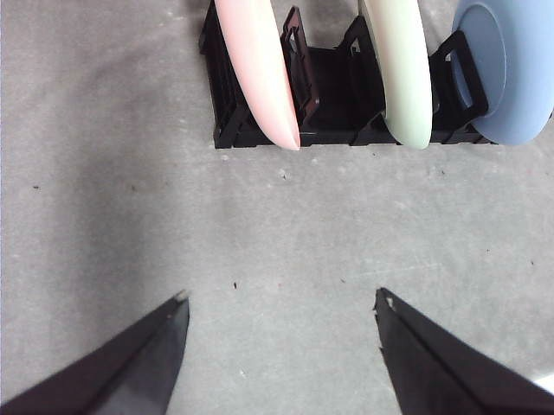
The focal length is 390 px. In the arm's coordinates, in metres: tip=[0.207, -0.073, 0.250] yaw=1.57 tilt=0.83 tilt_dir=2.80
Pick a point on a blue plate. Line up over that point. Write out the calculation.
Blue plate: pixel (508, 32)
Where the gripper would land: (187, 350)
Offset right in the image ≈ 0.245 m
Offset up in the image ≈ 0.271 m
Image right, in the arm's axes = (cos(yaw), sin(yaw)) = (cos(1.57), sin(1.57)) = (0.001, 1.000)
Image up, in the arm's axes = (-sin(yaw), cos(yaw)) = (-1.000, 0.001)
Move = offset right * image right + offset up * image up = 0.245 * (0.001, 1.000) + 0.271 * (-1.000, 0.001) = (-0.271, 0.245) m
Goal = tip + move = (0.207, -0.073) + (-0.271, 0.245) = (-0.064, 0.172) m
Length of the move = sqrt((-0.271)^2 + 0.245^2) = 0.365 m
Lined up already (within 0.02 m)? 0.365 >= 0.02, so no
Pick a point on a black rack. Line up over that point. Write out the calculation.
Black rack: pixel (335, 82)
Where the gripper would land: (187, 350)
Offset right in the image ≈ 0.138 m
Offset up in the image ≈ 0.293 m
Image right, in the arm's axes = (cos(yaw), sin(yaw)) = (cos(1.57), sin(1.57)) = (0.001, 1.000)
Image up, in the arm's axes = (-sin(yaw), cos(yaw)) = (-1.000, 0.001)
Move = offset right * image right + offset up * image up = 0.138 * (0.001, 1.000) + 0.293 * (-1.000, 0.001) = (-0.293, 0.138) m
Goal = tip + move = (0.207, -0.073) + (-0.293, 0.138) = (-0.086, 0.065) m
Length of the move = sqrt((-0.293)^2 + 0.138^2) = 0.324 m
Lined up already (within 0.02 m)? 0.324 >= 0.02, so no
